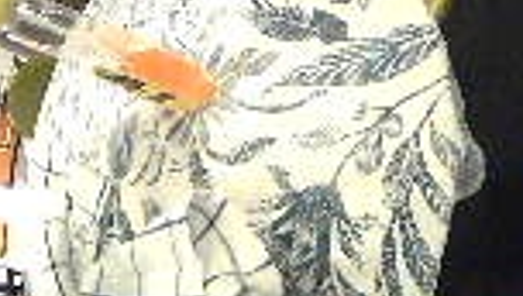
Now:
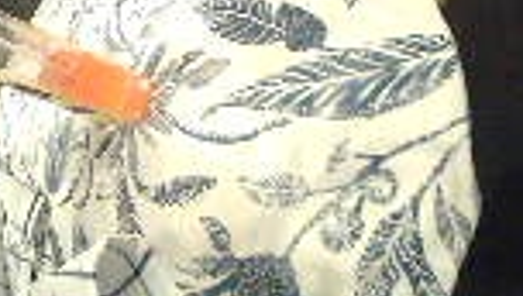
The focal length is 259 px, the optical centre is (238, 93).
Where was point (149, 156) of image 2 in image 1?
[218, 130]
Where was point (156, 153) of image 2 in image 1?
[224, 127]
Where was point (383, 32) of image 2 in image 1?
[388, 26]
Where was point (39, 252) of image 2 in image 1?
[105, 233]
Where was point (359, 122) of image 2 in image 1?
[374, 85]
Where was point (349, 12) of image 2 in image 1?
[362, 13]
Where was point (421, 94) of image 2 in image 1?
[415, 64]
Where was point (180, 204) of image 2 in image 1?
[248, 161]
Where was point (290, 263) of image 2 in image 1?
[336, 188]
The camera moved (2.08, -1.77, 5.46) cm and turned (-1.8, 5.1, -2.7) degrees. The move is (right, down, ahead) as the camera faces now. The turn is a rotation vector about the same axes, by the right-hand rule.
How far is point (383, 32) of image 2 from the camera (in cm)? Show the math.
Same point in image 1: (388, 26)
Lens distortion: too large to triangulate
Estimated depth ≈ 10.8 cm
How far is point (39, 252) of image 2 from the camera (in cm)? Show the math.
Same point in image 1: (105, 233)
Lens distortion: too large to triangulate
Estimated depth ≈ 21.0 cm
